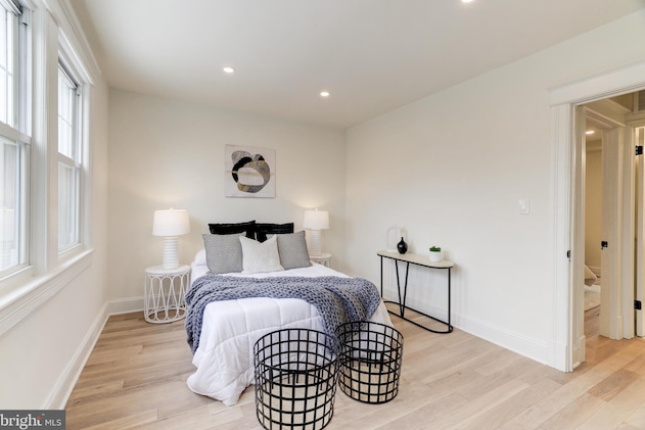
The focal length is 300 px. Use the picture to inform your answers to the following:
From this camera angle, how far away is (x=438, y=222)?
332cm

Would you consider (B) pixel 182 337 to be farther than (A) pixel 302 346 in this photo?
Yes

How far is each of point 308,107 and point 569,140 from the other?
2.66 meters

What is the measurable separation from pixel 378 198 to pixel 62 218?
131 inches

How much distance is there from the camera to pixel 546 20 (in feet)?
6.63

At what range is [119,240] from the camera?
11.2 ft

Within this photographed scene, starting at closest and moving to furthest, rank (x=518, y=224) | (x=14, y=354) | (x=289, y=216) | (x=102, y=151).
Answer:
(x=14, y=354)
(x=518, y=224)
(x=102, y=151)
(x=289, y=216)

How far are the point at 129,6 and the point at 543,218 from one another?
331 cm

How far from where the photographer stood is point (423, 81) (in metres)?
3.00

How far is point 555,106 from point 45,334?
364 centimetres

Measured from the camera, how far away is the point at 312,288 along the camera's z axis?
7.78 ft

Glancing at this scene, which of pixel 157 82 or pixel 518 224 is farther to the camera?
pixel 157 82

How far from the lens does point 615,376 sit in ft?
7.31

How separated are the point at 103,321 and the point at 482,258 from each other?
12.5 ft

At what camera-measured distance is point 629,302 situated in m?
2.86

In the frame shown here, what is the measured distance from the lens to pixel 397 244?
374 centimetres

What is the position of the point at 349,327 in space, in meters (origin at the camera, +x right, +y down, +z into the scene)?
(0.21, 0.88, 2.39)

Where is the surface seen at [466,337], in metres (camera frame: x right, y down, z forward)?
(1.37, 1.16, 2.88)

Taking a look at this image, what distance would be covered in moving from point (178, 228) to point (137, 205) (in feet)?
2.30

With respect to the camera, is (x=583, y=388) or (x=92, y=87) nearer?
(x=583, y=388)

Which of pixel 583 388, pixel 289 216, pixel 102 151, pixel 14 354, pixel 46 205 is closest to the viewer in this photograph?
pixel 14 354

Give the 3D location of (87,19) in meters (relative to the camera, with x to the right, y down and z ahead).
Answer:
(-1.60, -1.33, 2.07)

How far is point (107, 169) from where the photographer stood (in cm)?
332
